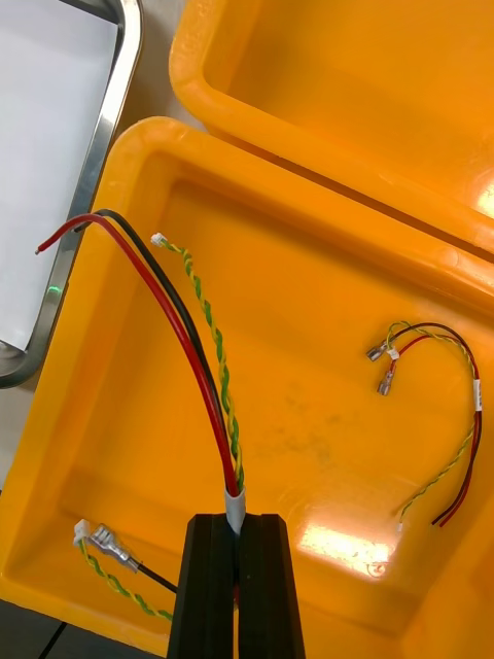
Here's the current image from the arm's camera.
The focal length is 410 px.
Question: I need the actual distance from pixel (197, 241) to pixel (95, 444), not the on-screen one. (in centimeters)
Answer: approx. 16.7 centimeters

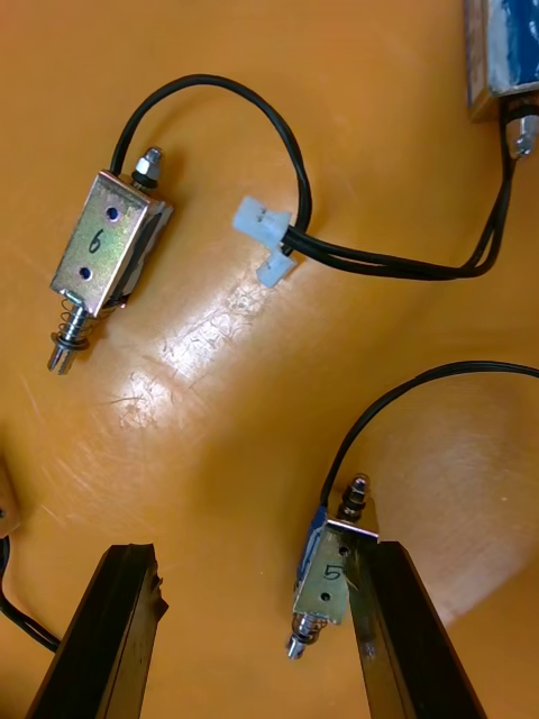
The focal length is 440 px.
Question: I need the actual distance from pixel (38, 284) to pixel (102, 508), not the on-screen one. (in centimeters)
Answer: approx. 6.8 centimeters

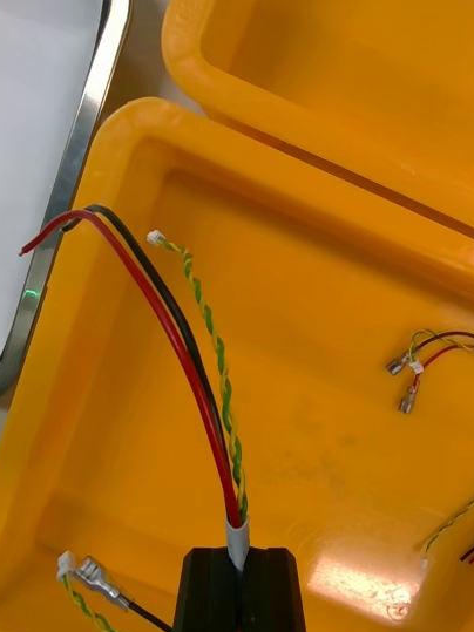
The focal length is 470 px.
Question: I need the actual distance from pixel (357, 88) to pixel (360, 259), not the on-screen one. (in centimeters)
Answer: approx. 9.1 centimeters

